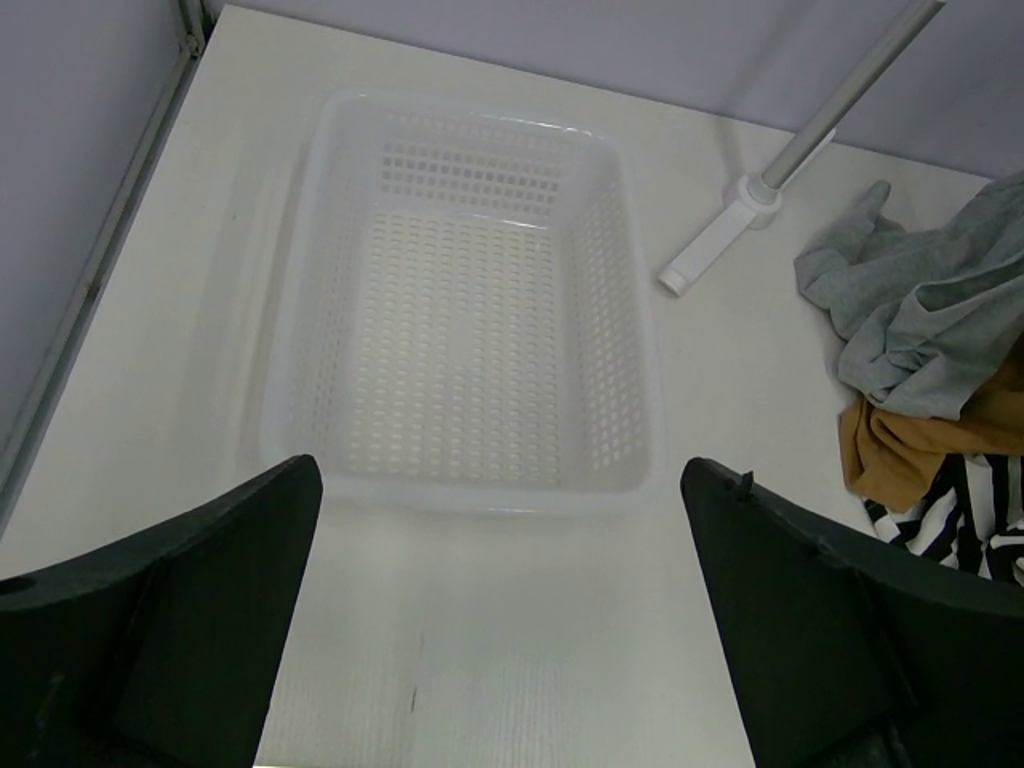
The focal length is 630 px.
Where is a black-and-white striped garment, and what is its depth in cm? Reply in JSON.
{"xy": [965, 527], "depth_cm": 53.3}
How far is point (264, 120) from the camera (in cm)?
61.1
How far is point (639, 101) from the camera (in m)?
0.745
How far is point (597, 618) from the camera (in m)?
0.469
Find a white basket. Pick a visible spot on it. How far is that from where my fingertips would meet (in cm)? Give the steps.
Where the fingertips would meet: pixel (506, 471), depth ≈ 14.9 cm
White basket: pixel (464, 351), depth ≈ 54.2 cm
Forward = object depth - fingertip depth = 54.2 - 14.9 = 39.3 cm
Right of the fingertips ≈ -4.1 cm
Down from the fingertips ≈ -5.3 cm
Straight-line distance = √(forward² + right² + down²) = √(39.3² + (-4.1)² + (-5.3)²) = 39.9 cm
